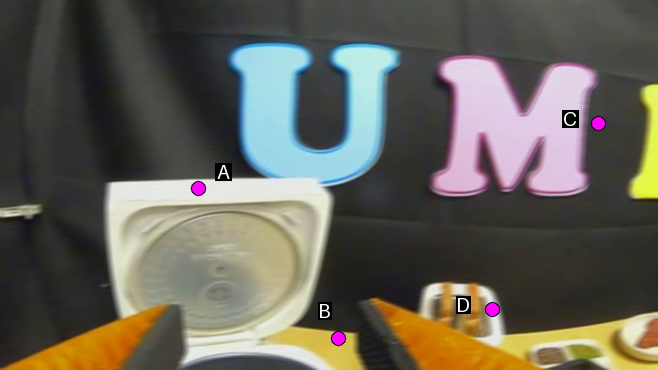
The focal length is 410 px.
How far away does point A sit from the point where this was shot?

37.5 cm

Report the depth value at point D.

58.0 cm

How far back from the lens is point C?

72.5 cm

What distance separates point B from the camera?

78.6 cm

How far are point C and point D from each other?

50.7 cm

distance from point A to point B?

56.9 cm

